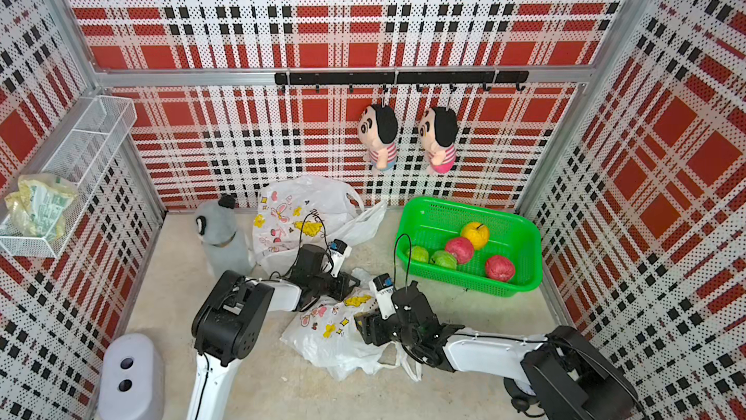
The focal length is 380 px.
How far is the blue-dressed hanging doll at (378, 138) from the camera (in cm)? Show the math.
Real span ~ 16.0 cm
Edges: (378, 105), (378, 171)
Apparent span = 171 - 105 = 66 px
Depth = focal length * real span / apparent span = 380 * 16.0 / 66 = 92.1 cm
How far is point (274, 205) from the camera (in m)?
1.15
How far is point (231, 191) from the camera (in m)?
1.24
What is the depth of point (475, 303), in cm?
103.1
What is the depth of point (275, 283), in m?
0.75
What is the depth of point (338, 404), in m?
0.86
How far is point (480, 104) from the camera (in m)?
1.00
